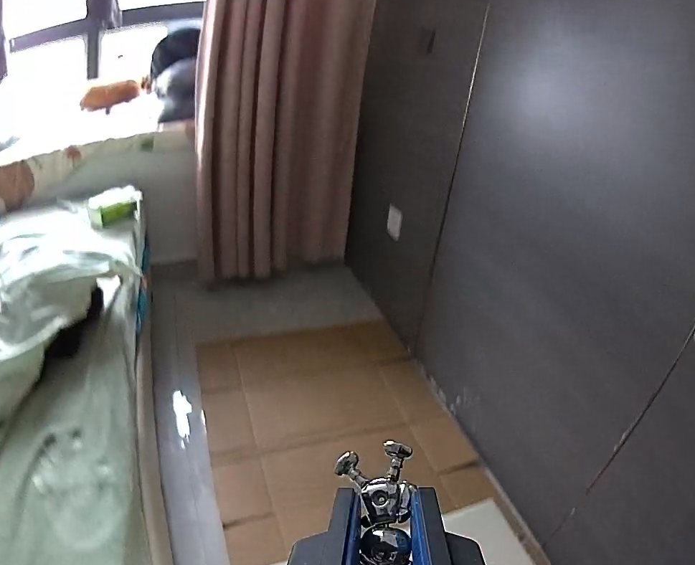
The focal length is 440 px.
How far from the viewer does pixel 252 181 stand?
61.67 inches

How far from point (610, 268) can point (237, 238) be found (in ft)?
4.256

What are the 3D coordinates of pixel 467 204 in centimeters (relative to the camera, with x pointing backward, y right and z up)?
(-109.6, 29.9, 20.7)

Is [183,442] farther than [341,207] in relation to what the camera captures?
No

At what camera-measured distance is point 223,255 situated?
5.459ft

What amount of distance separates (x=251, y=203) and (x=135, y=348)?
0.843 meters

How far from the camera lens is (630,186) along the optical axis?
2.070 feet

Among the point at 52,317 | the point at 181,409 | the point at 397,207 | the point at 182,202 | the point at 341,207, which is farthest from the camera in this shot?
the point at 341,207

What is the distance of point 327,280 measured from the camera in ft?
6.073

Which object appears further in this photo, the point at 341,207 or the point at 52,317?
the point at 341,207

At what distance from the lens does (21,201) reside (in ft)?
4.401

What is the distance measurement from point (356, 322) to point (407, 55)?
0.957 m

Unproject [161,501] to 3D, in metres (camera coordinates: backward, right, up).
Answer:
(-0.763, -0.391, -0.422)

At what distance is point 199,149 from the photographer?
1.445 meters

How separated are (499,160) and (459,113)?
212mm

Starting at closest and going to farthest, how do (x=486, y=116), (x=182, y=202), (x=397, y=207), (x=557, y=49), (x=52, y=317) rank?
(x=52, y=317)
(x=557, y=49)
(x=486, y=116)
(x=397, y=207)
(x=182, y=202)

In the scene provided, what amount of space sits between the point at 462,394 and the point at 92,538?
991 mm

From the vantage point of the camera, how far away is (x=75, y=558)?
367 mm

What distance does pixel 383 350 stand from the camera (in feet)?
4.816

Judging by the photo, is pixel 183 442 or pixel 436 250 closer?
pixel 183 442

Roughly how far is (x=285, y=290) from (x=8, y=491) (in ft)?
4.506

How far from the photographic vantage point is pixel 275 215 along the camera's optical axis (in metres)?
1.661

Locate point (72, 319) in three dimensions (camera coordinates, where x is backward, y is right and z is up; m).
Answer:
(-0.673, -0.485, -0.037)
